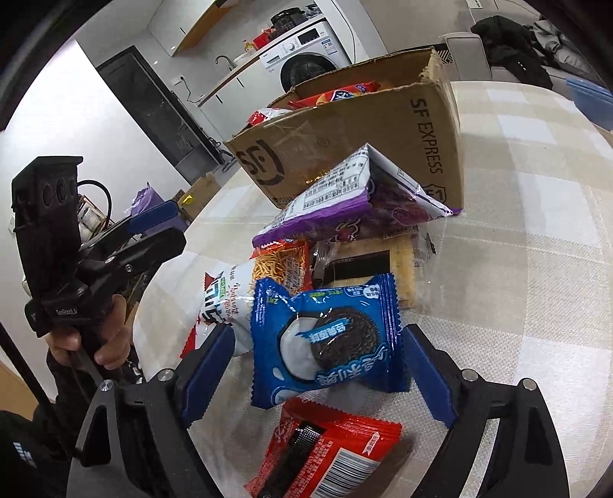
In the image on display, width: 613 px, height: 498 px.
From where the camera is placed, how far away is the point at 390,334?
4.40 inches

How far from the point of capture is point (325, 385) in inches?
4.12

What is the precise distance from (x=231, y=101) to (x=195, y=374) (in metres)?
2.785

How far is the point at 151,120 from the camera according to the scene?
6.694ft

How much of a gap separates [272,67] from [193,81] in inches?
59.49

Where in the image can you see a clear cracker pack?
(375, 268)

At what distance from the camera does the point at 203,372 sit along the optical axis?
0.247 feet

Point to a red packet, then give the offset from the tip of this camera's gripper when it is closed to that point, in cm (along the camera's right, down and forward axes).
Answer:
[326, 452], offset (0.3, 5.5, -4.1)

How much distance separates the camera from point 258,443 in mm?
128

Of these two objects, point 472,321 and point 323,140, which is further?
point 323,140

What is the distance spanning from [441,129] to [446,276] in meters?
0.095

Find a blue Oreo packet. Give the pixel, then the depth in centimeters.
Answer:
[326,341], 10.5 centimeters

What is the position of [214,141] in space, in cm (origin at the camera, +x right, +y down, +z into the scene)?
(-135.3, -163.2, 258.1)

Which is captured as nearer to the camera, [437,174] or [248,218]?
[437,174]

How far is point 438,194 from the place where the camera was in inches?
6.01

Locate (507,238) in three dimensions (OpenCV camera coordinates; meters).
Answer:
(0.138, -0.019, 0.129)

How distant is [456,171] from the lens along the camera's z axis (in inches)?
5.12

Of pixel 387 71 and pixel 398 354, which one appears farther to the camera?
pixel 387 71

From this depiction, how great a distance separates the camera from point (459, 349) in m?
0.110

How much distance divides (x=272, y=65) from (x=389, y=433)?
2218mm
